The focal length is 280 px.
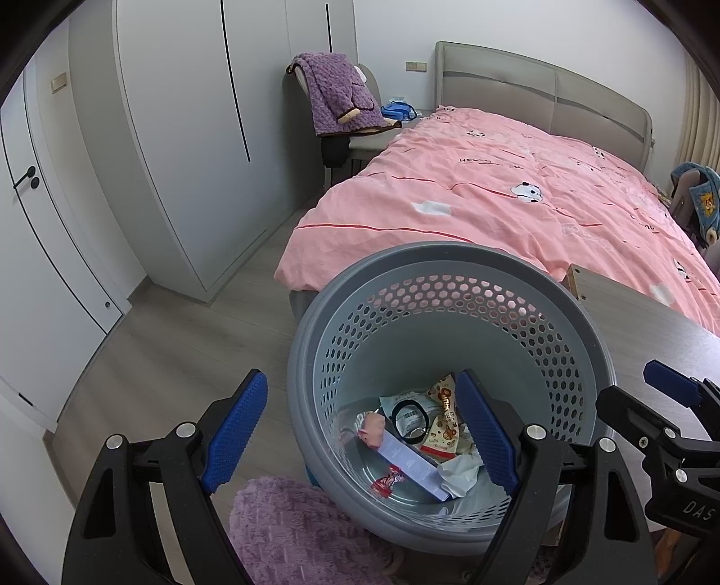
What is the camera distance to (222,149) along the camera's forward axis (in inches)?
36.68

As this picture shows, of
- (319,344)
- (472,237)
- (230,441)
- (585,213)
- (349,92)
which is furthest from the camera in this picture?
(349,92)

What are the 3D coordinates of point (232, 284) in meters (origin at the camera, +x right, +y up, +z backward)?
(-0.611, 0.107, -1.216)

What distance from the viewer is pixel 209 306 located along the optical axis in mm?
1131

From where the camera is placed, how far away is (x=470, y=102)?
1523 mm

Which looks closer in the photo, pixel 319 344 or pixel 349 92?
pixel 319 344

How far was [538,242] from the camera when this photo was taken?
0.437 meters

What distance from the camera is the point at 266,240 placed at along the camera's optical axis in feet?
4.700

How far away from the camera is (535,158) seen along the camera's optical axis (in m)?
0.829

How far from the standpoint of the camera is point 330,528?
24.0 centimetres

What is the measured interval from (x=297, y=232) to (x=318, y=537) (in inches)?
21.61

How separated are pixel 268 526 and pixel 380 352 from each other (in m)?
0.249

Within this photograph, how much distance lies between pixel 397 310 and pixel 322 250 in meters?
0.266

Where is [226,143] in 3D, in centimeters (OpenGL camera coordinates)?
(-58.2, 70.7, -93.9)

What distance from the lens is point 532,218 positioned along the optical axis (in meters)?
0.485

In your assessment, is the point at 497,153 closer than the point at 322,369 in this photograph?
No

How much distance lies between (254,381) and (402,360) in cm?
27.7

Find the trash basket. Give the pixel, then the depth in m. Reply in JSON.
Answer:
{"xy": [450, 269], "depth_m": 0.275}
